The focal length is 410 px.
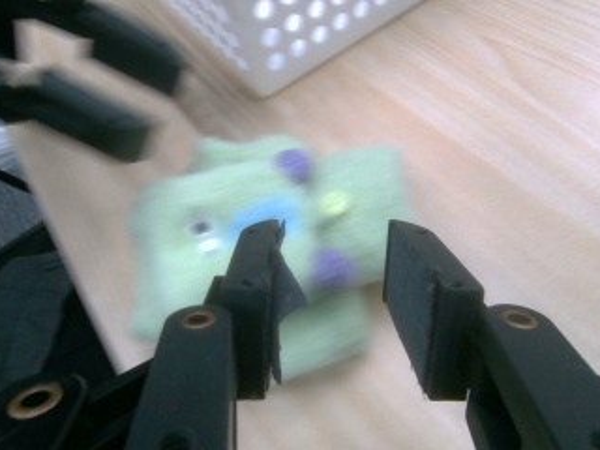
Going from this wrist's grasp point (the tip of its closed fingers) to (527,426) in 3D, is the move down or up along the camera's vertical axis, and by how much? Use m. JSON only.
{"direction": "down", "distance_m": 0.019}

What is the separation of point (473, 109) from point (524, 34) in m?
0.07

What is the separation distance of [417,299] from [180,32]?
28.2 cm

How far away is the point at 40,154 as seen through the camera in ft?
0.83

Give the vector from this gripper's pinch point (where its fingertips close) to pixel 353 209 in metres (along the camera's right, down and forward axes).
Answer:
(0.012, -0.012, 0.040)

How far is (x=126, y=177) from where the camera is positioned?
230mm

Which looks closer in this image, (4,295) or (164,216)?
(164,216)

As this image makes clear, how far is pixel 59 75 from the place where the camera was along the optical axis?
0.437 ft

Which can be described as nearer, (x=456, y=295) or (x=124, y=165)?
(x=456, y=295)

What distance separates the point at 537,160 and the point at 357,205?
3.93 inches

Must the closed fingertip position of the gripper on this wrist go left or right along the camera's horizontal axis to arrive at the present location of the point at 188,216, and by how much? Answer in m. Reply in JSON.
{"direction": "left", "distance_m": 0.047}

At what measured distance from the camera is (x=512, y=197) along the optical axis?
18.4cm

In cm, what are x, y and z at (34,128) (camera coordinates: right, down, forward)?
(-17.6, -6.4, 26.6)

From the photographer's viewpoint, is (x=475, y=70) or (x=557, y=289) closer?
(x=557, y=289)

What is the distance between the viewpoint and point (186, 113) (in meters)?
0.25

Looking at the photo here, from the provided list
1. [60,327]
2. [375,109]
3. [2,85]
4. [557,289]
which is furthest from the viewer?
[60,327]

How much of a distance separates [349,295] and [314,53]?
5.88 inches

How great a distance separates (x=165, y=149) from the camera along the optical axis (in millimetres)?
236

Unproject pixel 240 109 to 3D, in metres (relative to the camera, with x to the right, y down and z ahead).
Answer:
(-0.035, -0.068, 0.241)

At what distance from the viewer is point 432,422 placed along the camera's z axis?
0.477ft

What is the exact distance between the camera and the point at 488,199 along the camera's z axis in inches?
7.30

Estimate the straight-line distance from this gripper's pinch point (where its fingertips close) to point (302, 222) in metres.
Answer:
0.04

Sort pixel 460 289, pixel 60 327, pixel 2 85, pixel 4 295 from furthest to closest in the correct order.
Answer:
pixel 4 295 > pixel 60 327 > pixel 2 85 > pixel 460 289

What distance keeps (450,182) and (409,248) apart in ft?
0.40

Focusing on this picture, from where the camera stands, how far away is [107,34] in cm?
15.6

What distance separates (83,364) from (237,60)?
0.703ft

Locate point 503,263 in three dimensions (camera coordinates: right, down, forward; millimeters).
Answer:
(84, 16, 170)
